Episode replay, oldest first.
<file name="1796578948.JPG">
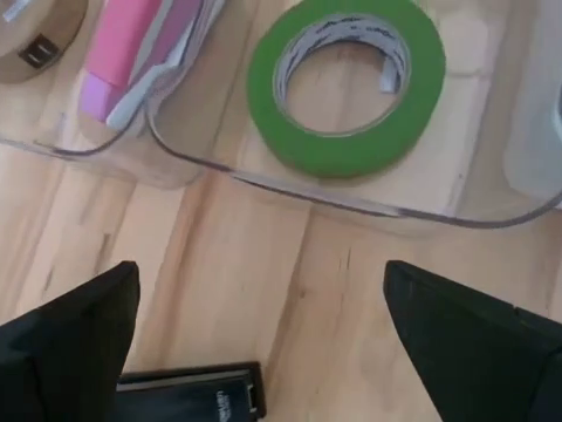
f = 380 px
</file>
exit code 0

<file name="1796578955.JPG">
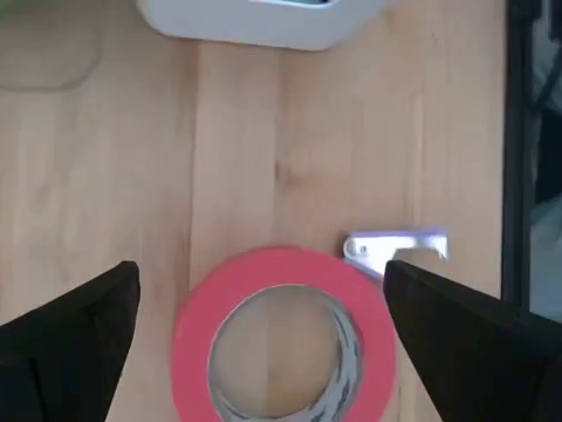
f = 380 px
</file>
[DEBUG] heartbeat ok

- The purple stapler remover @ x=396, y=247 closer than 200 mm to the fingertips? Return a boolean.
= true
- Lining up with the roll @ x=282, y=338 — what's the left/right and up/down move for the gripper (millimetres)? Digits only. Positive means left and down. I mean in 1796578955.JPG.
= -17, 78
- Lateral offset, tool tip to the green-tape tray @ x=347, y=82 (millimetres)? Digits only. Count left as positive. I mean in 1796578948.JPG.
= -66
